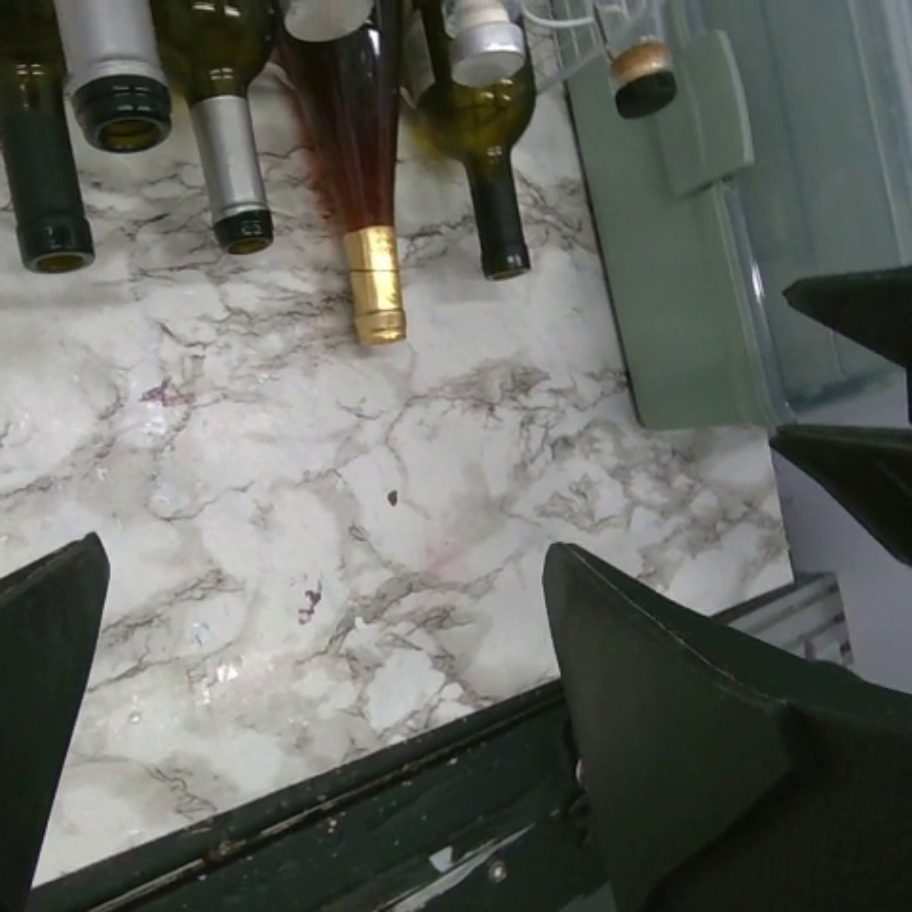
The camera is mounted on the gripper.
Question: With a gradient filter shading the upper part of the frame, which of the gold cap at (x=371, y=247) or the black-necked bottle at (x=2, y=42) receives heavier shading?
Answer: the black-necked bottle

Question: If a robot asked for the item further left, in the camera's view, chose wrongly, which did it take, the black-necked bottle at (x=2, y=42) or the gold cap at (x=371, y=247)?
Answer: the gold cap

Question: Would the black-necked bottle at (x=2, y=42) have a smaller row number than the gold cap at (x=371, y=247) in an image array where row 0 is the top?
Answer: yes

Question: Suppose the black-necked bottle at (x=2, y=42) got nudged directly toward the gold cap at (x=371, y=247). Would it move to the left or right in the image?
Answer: right

